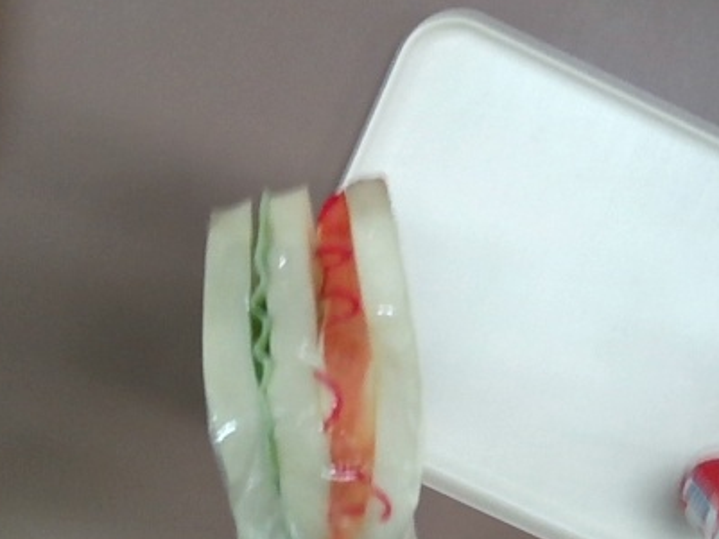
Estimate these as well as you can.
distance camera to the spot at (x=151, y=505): 483 mm.
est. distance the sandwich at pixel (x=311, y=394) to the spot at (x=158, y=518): 402 mm.
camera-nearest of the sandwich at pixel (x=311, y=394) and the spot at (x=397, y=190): The sandwich at pixel (x=311, y=394).
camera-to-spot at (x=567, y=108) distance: 393 mm.
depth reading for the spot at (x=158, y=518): 484 mm.
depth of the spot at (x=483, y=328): 423 mm.
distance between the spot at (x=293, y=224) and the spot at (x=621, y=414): 330 mm.
